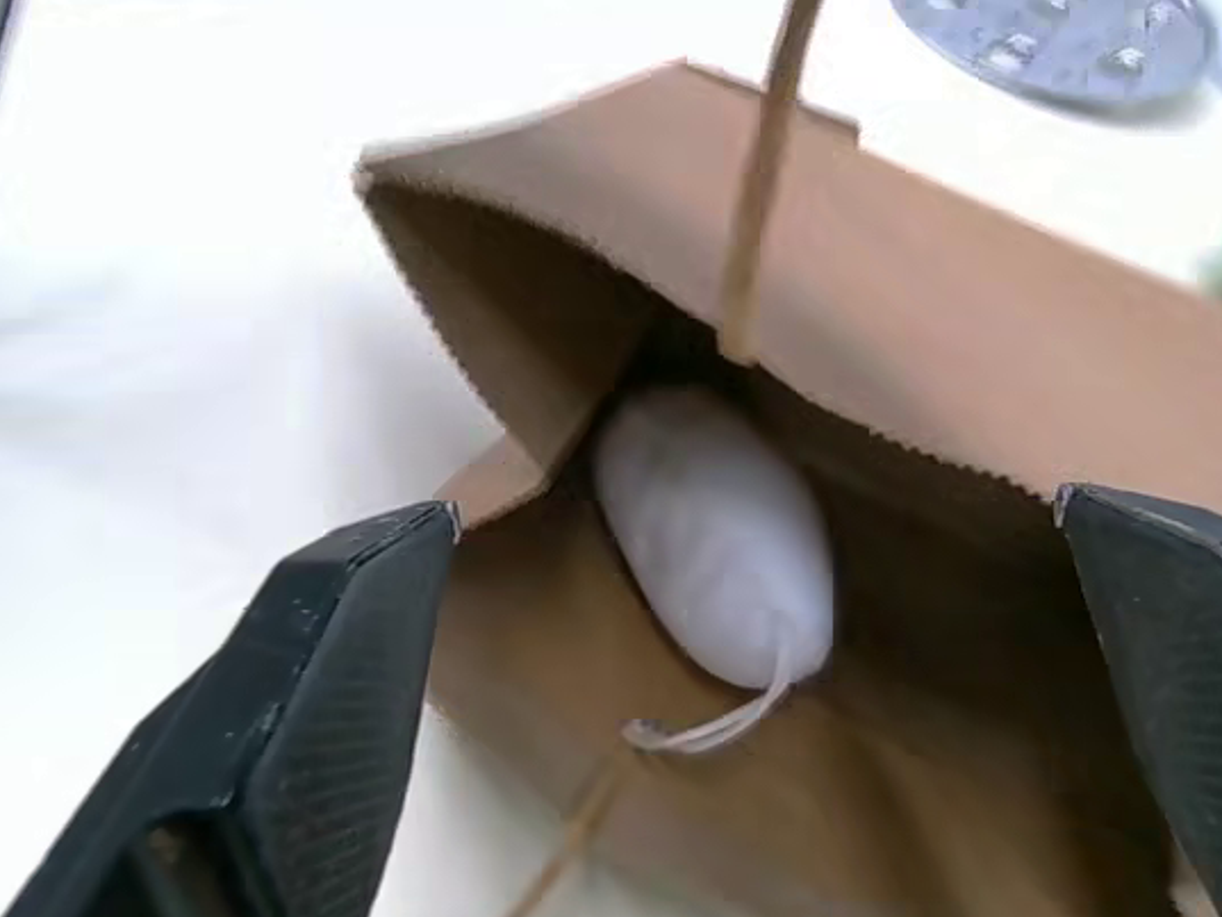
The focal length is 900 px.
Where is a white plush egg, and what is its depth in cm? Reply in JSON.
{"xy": [711, 533], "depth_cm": 19.5}
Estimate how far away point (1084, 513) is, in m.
0.098
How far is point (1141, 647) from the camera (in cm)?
8.4
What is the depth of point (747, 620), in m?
0.188
